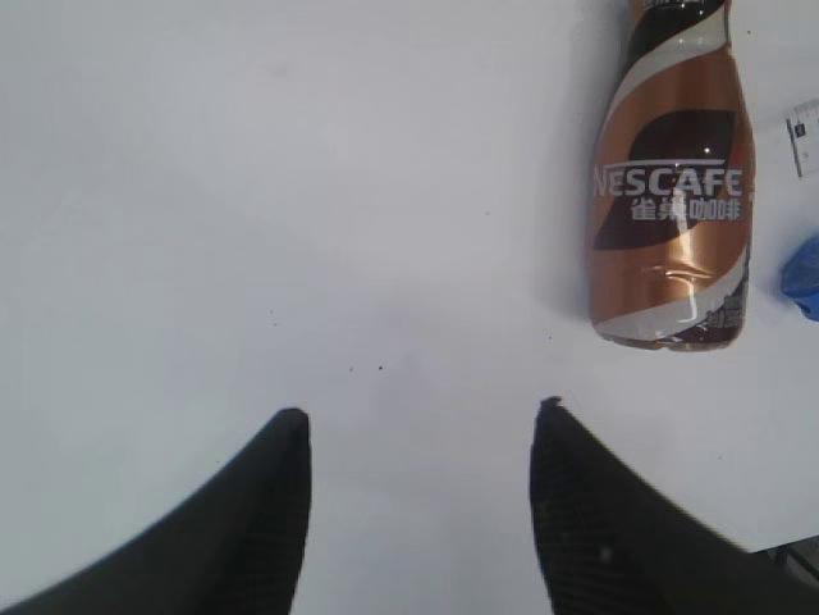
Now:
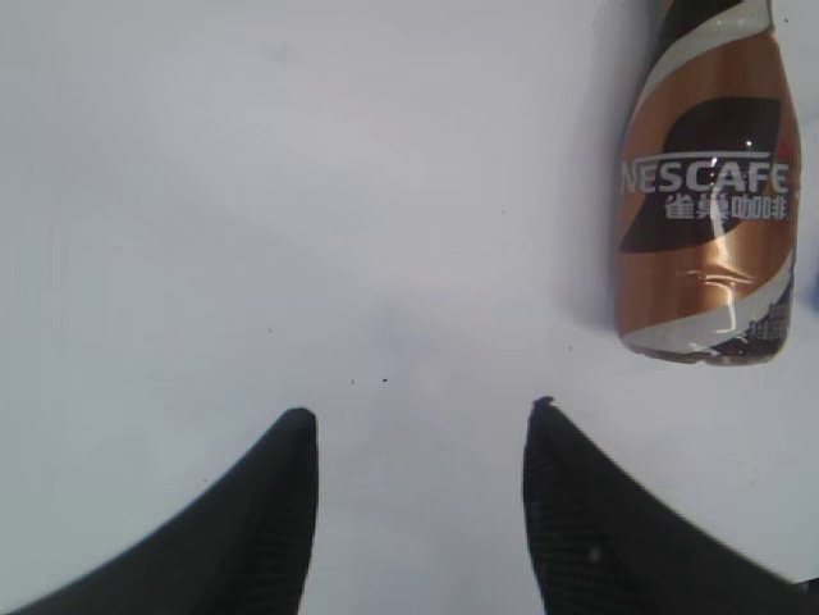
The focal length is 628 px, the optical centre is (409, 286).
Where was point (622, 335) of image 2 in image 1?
[595, 324]
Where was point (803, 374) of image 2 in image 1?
[763, 358]
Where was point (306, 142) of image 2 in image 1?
[304, 150]
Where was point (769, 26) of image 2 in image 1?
[726, 43]
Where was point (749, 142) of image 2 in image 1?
[707, 150]
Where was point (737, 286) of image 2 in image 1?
[697, 280]
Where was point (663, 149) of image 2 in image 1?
[629, 157]
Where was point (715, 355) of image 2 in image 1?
[678, 342]
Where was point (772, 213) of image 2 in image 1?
[726, 214]
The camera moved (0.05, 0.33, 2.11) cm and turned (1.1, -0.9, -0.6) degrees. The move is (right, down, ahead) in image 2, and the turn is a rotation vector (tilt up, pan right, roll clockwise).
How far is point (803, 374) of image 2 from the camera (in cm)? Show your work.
Match in image 1: (763, 358)
Lens distortion: small
Corrected for the turn = (763, 358) rotated by (-1.1, 0.9, 0.6) degrees = (776, 375)
Shift in x = 776 - 803 = -27 px
Pixels from centre = 776 - 409 = 367 px
Depth = (focal length × move right - pixels from centre × move ahead) / shift = (628 × 0.05 - 367 × 2.11) / (-27) = (31.4 - 774.37) / (-27) = -742.97 / (-27) = 27.5 cm
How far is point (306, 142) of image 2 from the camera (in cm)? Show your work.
Match in image 1: (304, 150)
Lens distortion: small
Corrected for the turn = (304, 150) rotated by (-1.1, 0.9, 0.6) degrees = (316, 162)
Shift in y = 162 - 142 = 20 px
Pixels from centre = 162 - 286 = -124 px
Depth = (focal length × move down - pixels from centre × move ahead) / shift = (628 × 0.33 - (-124) × 2.11) / 20 = (207.24 - (-261.64)) / 20 = 468.88 / 20 = 23.4 cm
